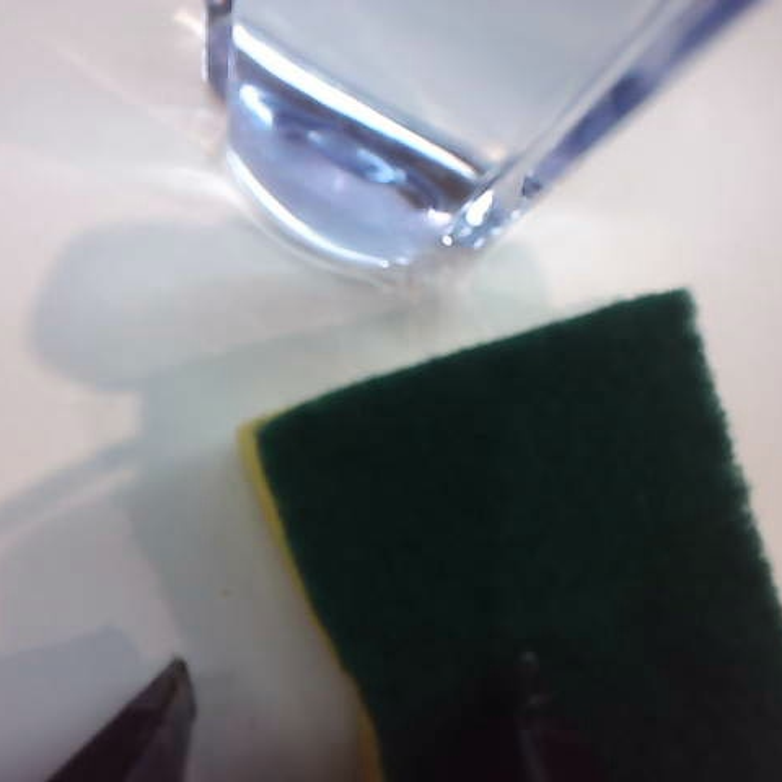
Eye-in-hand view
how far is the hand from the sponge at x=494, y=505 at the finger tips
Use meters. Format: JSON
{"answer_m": 0.040}
